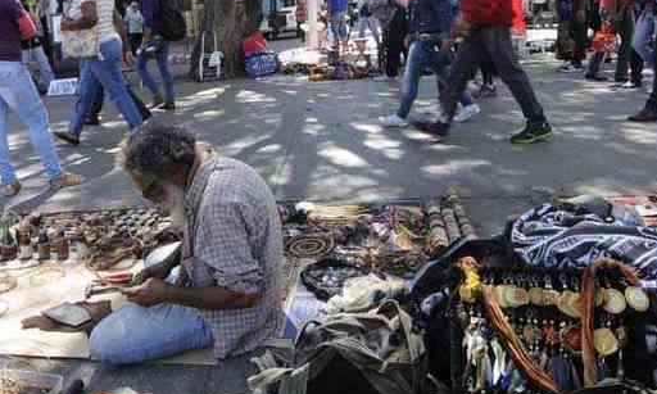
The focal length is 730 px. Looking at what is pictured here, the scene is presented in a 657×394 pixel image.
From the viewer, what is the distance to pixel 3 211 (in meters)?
5.54

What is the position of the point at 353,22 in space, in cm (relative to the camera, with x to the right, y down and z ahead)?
(90, -629, 2603)

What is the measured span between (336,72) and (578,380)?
10508 millimetres

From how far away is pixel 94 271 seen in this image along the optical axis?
431 cm

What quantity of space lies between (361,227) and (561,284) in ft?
7.53

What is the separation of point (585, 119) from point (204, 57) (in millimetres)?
7586

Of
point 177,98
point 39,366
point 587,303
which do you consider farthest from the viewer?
point 177,98

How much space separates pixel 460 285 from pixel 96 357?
168 cm

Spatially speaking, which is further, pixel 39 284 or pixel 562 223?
pixel 39 284

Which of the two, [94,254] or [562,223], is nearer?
[562,223]

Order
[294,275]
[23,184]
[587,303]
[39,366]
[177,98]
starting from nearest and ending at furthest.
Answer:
[587,303] → [39,366] → [294,275] → [23,184] → [177,98]

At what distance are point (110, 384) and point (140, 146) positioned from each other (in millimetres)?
1055

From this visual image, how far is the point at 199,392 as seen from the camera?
9.75 feet

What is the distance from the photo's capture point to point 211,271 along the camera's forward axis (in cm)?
284

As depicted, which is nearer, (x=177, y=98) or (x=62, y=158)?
(x=62, y=158)

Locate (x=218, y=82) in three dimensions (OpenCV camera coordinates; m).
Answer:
(-1.92, -2.00, 12.61)

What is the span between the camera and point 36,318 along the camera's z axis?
3.60m

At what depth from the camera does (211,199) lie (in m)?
2.71

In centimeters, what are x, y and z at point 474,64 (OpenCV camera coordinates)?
(132, -120, 660)

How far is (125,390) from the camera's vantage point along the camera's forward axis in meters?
2.98

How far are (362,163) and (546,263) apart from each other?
147 inches

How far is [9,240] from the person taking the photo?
4.73m

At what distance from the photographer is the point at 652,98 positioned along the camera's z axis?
7.15 metres
